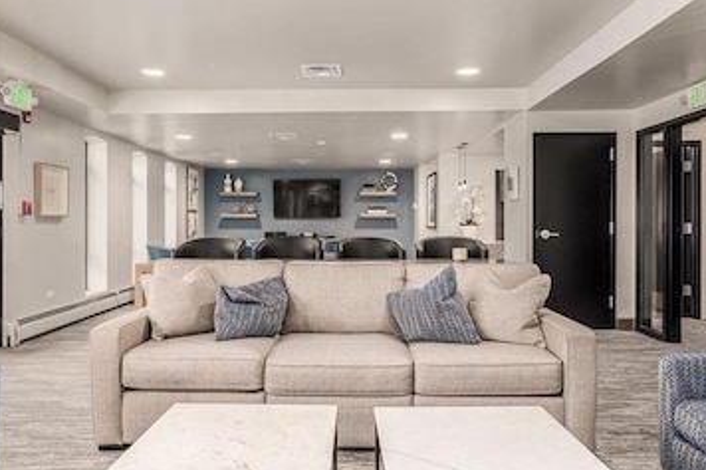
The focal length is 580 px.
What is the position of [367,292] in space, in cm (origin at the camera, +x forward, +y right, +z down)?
(341, 8, 33)

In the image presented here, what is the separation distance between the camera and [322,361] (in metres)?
2.78

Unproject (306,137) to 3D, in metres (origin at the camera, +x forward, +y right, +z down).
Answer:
(7.83, -0.64, -1.31)

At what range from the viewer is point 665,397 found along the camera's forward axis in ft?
7.56

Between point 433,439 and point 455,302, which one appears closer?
point 433,439

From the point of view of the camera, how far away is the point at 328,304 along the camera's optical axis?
3398 millimetres

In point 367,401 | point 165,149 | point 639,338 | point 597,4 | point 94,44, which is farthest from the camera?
point 165,149

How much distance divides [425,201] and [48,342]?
782 centimetres

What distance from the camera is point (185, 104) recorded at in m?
5.97

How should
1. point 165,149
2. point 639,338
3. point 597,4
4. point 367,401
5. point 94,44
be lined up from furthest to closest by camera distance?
point 165,149 → point 639,338 → point 94,44 → point 597,4 → point 367,401

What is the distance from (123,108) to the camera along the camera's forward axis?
6005mm

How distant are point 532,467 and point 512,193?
5094 millimetres

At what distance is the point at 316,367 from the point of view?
9.06 feet

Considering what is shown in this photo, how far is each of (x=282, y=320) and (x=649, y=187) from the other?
4549mm

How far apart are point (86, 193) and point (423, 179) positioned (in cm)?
677

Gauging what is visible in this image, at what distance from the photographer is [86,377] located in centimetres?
427

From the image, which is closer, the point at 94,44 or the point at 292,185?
the point at 94,44

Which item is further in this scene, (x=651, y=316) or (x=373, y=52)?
(x=651, y=316)

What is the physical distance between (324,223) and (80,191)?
21.4 feet

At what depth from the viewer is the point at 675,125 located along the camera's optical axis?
5.45m

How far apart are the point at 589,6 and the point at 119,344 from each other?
338 cm

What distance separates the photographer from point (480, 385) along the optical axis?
9.05 feet

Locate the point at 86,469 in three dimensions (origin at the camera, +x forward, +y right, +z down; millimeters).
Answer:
(2693, -1245, 1089)
